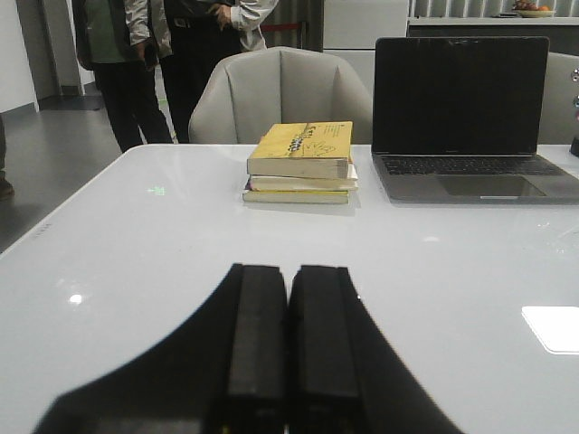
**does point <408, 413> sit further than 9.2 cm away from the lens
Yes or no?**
No.

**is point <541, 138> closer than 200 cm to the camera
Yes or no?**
Yes.

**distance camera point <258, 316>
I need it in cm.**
9.3 cm.

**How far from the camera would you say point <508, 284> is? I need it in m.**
0.454 m.

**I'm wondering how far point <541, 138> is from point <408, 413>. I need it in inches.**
46.6 in.

